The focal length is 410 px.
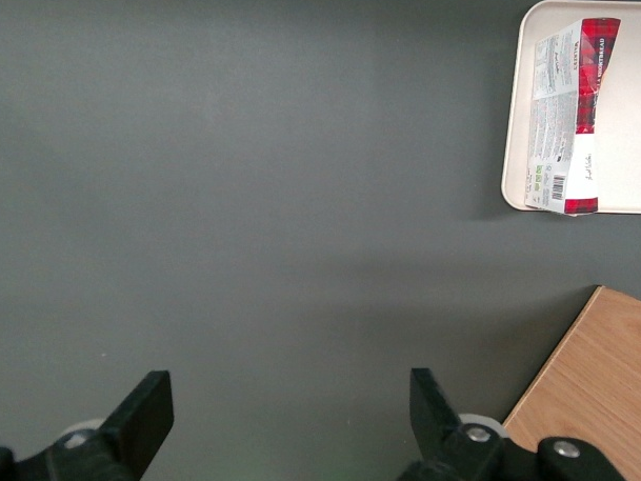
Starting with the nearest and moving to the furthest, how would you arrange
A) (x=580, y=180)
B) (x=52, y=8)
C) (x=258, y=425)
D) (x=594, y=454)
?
(x=594, y=454), (x=580, y=180), (x=52, y=8), (x=258, y=425)

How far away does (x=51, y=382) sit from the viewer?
2.037 ft

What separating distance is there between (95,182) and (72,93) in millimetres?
119

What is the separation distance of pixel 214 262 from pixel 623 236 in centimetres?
58.6

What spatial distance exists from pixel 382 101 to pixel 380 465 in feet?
1.841

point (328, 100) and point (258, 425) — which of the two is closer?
point (328, 100)

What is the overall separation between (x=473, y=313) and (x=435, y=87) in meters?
0.324

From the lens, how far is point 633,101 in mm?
544

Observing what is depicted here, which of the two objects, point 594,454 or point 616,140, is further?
point 616,140

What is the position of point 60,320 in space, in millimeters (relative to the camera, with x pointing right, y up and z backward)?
(-387, -119, -600)

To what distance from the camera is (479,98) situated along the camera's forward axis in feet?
1.778

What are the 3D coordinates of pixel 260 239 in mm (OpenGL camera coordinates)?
(-85, 2, -578)

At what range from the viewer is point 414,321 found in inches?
23.83

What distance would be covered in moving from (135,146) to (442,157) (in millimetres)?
418

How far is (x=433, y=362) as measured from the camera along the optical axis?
2.031 ft

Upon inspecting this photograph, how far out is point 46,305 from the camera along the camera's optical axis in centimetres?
59.5

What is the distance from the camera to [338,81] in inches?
21.09

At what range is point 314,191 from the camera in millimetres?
564

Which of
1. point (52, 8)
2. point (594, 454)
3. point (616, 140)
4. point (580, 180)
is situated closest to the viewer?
point (594, 454)

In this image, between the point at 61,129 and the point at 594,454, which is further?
the point at 61,129

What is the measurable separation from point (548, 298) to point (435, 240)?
0.195 metres

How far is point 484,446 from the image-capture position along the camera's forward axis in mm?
97

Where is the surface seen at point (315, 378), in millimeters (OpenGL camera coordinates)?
(-8, -211, -623)
